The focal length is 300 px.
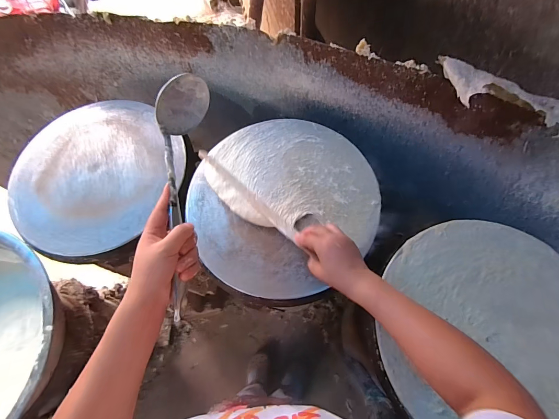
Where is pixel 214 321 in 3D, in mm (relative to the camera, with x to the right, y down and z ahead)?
(-297, 512, 1359)

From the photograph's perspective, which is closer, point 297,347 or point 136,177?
point 136,177

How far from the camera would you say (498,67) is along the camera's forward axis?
787 mm

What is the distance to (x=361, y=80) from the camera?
60.4 cm

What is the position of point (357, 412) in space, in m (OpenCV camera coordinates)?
(0.312, 0.814, 1.183)

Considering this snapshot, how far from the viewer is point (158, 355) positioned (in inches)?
51.55

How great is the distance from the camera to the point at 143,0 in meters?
2.101

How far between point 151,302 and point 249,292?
0.673 ft

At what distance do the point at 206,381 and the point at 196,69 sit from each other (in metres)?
1.275

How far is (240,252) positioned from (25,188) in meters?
0.485

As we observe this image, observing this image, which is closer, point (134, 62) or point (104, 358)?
point (104, 358)

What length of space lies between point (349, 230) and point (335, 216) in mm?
37

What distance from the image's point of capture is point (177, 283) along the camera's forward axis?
366 millimetres

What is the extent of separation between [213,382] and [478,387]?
1283 mm

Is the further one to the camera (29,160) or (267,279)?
(29,160)

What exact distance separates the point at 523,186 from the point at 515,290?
0.234 meters

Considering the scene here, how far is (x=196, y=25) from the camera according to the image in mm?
615

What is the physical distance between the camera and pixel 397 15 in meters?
1.083

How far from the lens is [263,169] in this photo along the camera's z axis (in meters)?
0.605

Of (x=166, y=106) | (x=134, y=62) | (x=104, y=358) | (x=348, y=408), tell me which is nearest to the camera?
(x=104, y=358)

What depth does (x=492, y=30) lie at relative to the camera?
2.529 feet

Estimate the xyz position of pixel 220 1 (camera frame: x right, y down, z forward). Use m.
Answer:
(-0.406, -1.444, 2.055)

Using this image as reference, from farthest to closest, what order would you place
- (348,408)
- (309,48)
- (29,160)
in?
1. (348,408)
2. (29,160)
3. (309,48)
